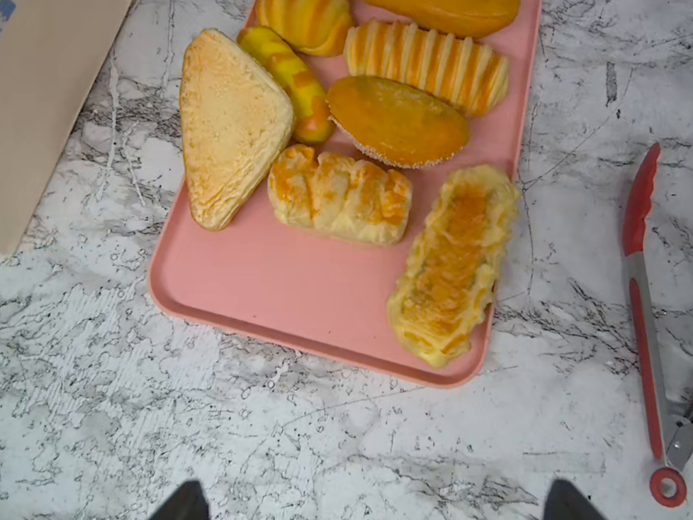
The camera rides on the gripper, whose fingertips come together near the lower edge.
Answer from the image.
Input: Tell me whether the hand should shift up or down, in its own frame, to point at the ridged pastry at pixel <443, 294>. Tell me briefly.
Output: Shift down.
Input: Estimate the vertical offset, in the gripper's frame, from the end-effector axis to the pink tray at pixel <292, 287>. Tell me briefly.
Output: It's 11.6 centimeters down in the gripper's frame.
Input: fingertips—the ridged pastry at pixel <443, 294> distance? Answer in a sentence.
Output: The ridged pastry at pixel <443, 294> is located 24.4 centimeters from the end effector's fingertips.
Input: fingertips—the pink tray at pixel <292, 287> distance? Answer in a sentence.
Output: The pink tray at pixel <292, 287> is located 29.2 centimeters from the end effector's fingertips.
